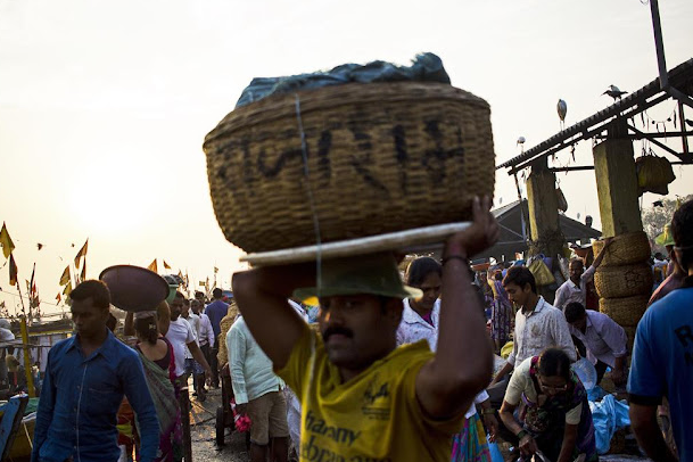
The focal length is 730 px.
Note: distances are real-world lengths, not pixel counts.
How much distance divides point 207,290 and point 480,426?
178 ft

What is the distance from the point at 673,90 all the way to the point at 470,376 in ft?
25.0

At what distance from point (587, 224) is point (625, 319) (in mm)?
14023

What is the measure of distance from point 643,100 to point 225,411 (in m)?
7.00

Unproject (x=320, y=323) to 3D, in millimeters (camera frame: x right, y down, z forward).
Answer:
(-87, 307, 2416)

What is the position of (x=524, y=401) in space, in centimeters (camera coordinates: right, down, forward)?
(136, 131, 559)

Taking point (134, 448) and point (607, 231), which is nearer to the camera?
point (134, 448)

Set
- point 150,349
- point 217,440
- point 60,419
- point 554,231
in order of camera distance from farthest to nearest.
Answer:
point 554,231 → point 217,440 → point 150,349 → point 60,419

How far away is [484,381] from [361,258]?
56 cm

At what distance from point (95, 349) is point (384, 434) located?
2.86m

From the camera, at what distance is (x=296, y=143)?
6.35 ft

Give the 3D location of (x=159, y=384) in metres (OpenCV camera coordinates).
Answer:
(-1.74, 1.43, 6.79)

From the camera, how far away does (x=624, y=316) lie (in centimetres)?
992

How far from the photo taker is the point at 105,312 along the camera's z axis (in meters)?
4.66

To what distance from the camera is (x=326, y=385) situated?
2.45 metres

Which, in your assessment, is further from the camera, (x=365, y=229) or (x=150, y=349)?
(x=150, y=349)

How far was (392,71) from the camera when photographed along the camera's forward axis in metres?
2.02

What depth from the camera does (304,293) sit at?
2562 millimetres

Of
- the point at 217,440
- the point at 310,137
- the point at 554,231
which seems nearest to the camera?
the point at 310,137

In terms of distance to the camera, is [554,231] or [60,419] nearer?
[60,419]

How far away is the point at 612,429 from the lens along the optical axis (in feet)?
24.4

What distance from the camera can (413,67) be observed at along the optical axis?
2.08m

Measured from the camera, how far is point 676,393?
3.02 metres
